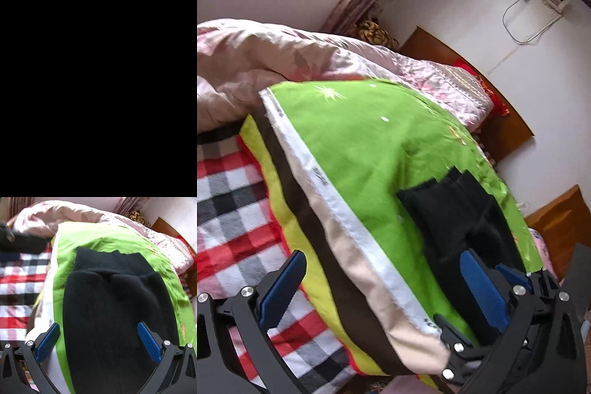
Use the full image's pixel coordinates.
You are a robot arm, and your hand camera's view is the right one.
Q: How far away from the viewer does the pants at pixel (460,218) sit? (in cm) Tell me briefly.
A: Measured from the camera, the pants at pixel (460,218) is 19.8cm away.
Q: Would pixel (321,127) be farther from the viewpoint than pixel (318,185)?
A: yep
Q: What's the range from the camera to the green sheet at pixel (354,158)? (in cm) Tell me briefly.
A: In this image, the depth of the green sheet at pixel (354,158) is roughly 20.4cm.
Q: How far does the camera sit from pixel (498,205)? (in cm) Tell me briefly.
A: From the viewpoint of this photo, pixel (498,205) is 25.1cm away.
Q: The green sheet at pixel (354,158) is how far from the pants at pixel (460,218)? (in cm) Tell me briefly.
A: The distance from the pants at pixel (460,218) to the green sheet at pixel (354,158) is 13.6cm.
